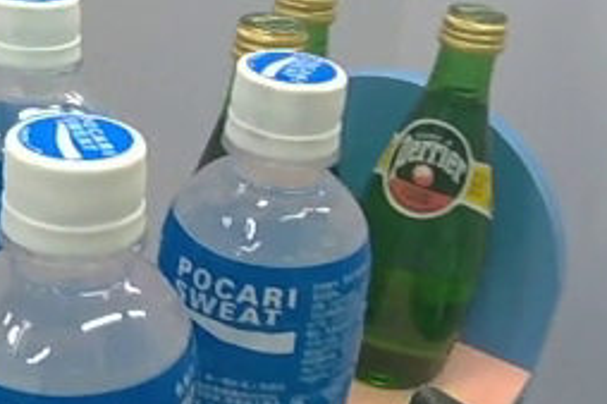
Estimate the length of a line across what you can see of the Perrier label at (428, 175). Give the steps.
Real span ≈ 17.6 cm
Edge pixels: (412, 386), (440, 28)
Span in the image = √((440 - 412)² + (386 - 28)²) = 359 px
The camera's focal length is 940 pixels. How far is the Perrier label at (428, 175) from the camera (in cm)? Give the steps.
Depth = focal length · real span / span in the image = 940 · 17.6 / 359 = 46.1 cm
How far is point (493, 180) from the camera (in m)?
0.475
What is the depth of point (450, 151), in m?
0.420
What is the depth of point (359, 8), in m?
0.821
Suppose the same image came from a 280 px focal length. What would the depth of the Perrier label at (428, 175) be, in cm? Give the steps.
Depth = focal length · real span / span in the image = 280 · 17.6 / 359 = 13.7 cm
